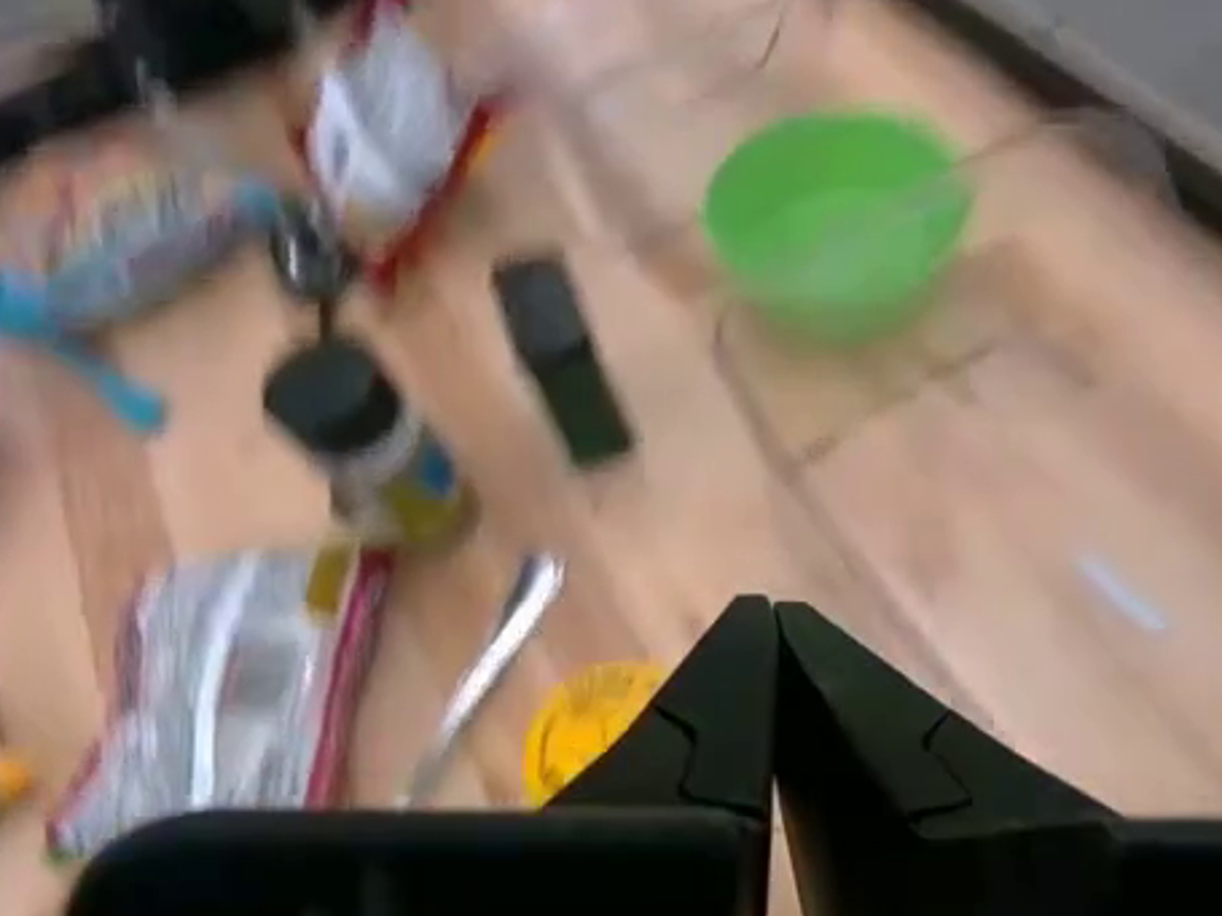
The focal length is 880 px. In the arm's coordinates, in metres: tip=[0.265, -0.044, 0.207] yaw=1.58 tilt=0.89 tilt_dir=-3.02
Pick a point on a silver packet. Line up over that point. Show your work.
Silver packet: at (237, 683)
Spot straight below the gripper: (818, 865)
Offset right in the image ~ -0.208 m
Offset up in the image ~ 0.060 m
Image right, in the arm's axes = (cos(yaw), sin(yaw)) = (cos(1.58), sin(1.58)) = (-0.009, 1.000)
Image up, in the arm's axes = (-sin(yaw), cos(yaw)) = (-1.000, -0.009)
Move = offset right * image right + offset up * image up = -0.208 * (-0.009, 1.000) + 0.060 * (-1.000, -0.009) = (-0.058, -0.209) m
New position = tip + move = (0.265, -0.044) + (-0.058, -0.209) = (0.207, -0.253) m
Length of the move = sqrt((-0.058)**2 + (-0.209)**2) = 0.217 m
Lined up already (within 0.02 m)? 0.217 >= 0.02, so no
